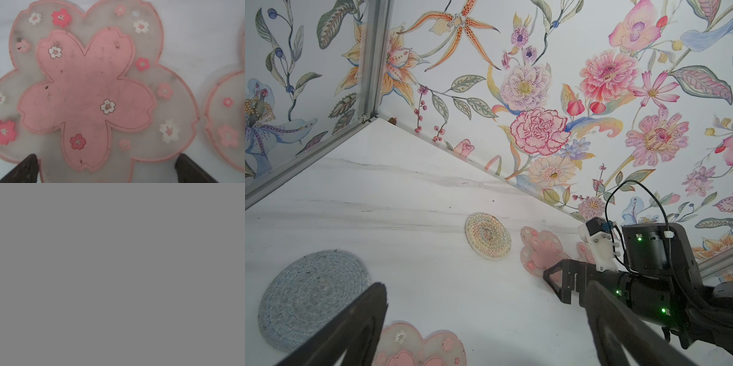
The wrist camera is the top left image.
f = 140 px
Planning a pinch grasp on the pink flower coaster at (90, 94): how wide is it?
roughly 14.8 cm

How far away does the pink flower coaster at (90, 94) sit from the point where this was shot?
roughly 10.4 cm

